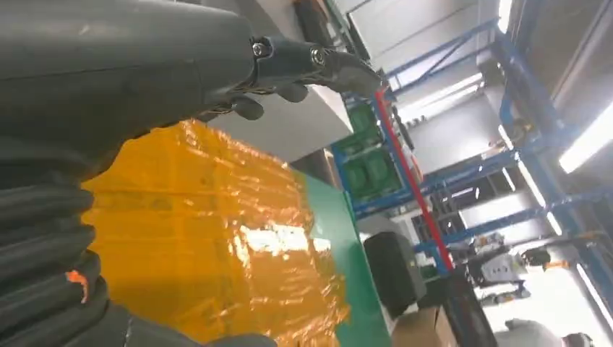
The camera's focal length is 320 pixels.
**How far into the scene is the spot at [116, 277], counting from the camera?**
~25.0cm

